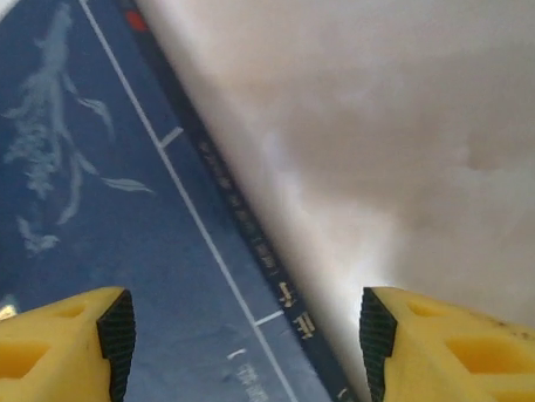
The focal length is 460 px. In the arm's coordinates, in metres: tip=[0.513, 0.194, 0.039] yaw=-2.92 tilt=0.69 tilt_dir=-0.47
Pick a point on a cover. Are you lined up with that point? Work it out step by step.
Cover: pixel (46, 167)
Going straight down, the gripper lands at: (280, 288)
Error right in the picture ≈ -0.073 m
Error up in the picture ≈ 0.025 m
Picture right, in the arm's axes = (cos(yaw), sin(yaw)) = (cos(-2.92), sin(-2.92)) = (-0.976, -0.220)
Picture up, in the arm's axes = (-sin(yaw), cos(yaw)) = (0.220, -0.976)
Move = error right * picture right + error up * picture up = -0.073 * (-0.976, -0.220) + 0.025 * (0.220, -0.976) = (0.077, -0.008) m
Target = tip + move = (0.513, 0.194) + (0.077, -0.008) = (0.590, 0.186) m
Distance to move = sqrt(0.077^2 + (-0.008)^2) = 0.077 m
Lined up (within 0.02 m)? 0.077 >= 0.02, so no
